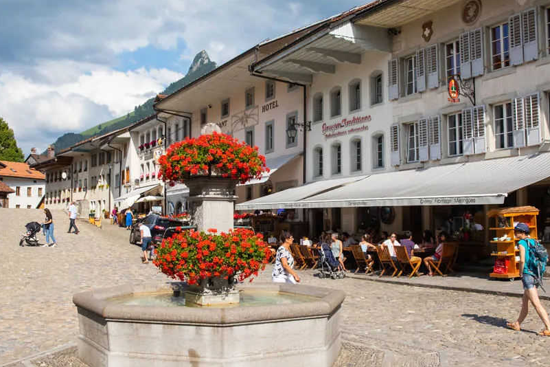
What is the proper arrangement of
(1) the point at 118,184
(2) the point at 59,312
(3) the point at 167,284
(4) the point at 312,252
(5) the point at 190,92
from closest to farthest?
(3) the point at 167,284
(2) the point at 59,312
(4) the point at 312,252
(5) the point at 190,92
(1) the point at 118,184

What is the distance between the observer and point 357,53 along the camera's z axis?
26.3 meters

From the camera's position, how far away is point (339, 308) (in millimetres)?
7913

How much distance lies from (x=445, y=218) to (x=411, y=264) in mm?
4174

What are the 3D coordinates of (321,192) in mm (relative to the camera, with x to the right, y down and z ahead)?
(1720, 321, 24086)

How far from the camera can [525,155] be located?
18.9 meters

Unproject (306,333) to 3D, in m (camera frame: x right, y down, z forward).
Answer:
(0.34, 1.62, 6.98)

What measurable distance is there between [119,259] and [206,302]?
16370 mm

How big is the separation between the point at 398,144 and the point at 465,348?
597 inches

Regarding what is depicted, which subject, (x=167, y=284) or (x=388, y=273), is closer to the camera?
(x=167, y=284)

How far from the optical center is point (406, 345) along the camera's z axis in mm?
9368

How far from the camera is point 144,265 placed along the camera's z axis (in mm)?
21767

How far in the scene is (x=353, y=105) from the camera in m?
26.8

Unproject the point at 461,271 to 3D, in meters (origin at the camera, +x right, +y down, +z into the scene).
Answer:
(5.60, 2.64, 19.72)

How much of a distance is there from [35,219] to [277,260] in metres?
31.7

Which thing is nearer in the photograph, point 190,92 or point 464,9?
point 464,9

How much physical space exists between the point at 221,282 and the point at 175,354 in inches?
67.0

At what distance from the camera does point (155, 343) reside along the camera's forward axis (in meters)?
6.58

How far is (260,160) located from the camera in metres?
8.97

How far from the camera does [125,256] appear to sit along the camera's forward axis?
24632 millimetres

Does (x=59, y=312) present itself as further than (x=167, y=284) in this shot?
Yes

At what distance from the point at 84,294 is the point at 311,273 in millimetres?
13694

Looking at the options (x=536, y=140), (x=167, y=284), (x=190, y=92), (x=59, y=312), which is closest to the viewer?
(x=167, y=284)
